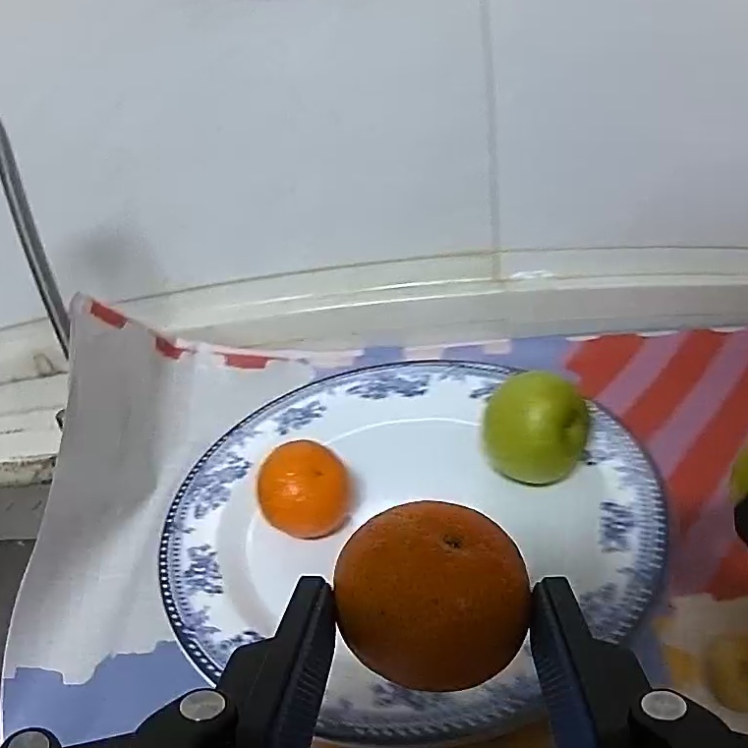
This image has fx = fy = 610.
1. Explaining to a person looking back at the camera: is the small orange mandarin at 303,488 on their left or right relative to the green apple?
Right.
2. Sliding the blue-and-white round plate at 618,461 straight sideways out of the frame, which way is the longer trip, right or left?
Left.
3. Seen from behind a backlit sign showing this photo, does the green apple appear to the left or right of the small orange mandarin at 303,488?
Left.
4. Starting from the middle of the photo, should the arm slide right or left to avoid the blue-and-white round plate at 618,461?
Left.
